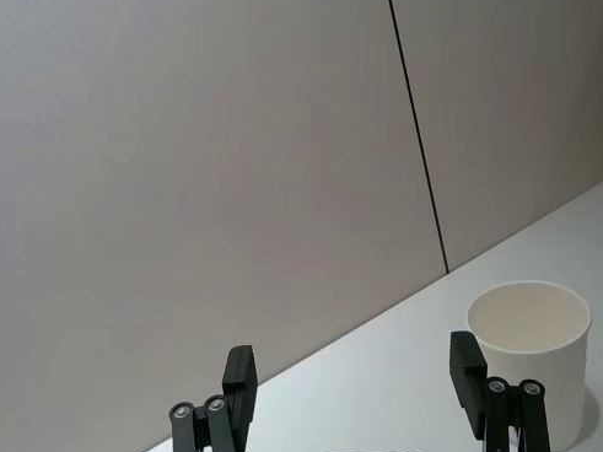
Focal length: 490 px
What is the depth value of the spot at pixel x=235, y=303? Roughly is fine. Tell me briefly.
I'd say 51 cm.

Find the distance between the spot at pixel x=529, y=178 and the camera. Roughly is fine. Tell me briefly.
Roughly 65 cm from the viewpoint.

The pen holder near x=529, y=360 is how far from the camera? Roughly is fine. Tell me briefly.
Close to 32 cm.

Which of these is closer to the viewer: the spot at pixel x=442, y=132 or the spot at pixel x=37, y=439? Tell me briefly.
That's the spot at pixel x=37, y=439.

